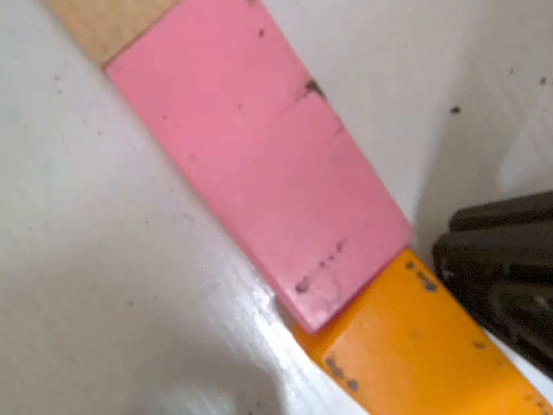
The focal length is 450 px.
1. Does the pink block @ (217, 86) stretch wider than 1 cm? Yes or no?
yes
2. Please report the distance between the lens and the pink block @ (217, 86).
7.8 cm
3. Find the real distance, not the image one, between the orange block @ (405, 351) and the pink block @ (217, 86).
6.2 cm
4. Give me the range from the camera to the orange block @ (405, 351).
9.0 cm
